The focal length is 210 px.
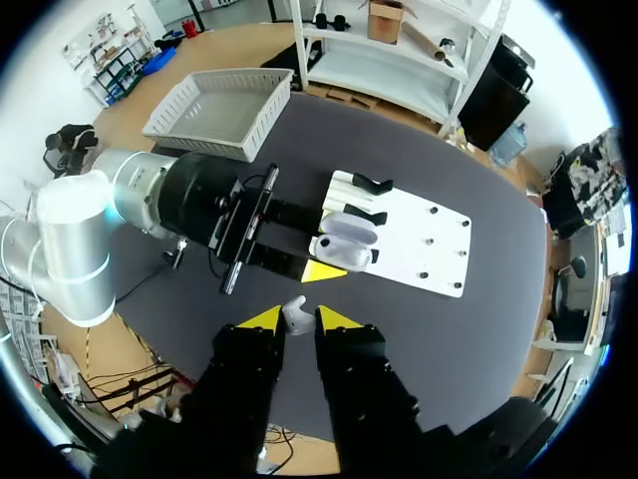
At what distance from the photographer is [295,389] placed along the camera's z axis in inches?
11.11

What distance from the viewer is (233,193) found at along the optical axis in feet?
0.585

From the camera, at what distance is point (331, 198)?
35.4 centimetres

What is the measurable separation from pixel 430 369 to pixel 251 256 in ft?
1.193

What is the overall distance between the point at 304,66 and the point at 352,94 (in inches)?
16.45

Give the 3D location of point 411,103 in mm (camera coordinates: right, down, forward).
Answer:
(735, -912, 1143)

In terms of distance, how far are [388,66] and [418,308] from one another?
73.72 inches

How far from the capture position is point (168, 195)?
0.398 feet

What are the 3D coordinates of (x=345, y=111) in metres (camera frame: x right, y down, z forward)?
(0.088, -0.276, 0.416)

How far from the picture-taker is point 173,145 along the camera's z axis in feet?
1.312

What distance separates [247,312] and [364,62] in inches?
75.41

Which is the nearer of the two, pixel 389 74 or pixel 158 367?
pixel 158 367

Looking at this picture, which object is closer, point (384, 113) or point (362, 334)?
point (362, 334)

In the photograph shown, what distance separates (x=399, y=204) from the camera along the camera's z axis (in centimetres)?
34.5

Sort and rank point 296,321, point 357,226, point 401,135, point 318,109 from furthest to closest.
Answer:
point 318,109 → point 401,135 → point 357,226 → point 296,321

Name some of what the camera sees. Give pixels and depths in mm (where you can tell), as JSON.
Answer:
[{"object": "white stand plate", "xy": [429, 240], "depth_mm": 323}, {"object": "earbud", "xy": [294, 314]}]

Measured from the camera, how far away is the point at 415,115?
4.200ft

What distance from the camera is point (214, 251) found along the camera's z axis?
0.175 meters
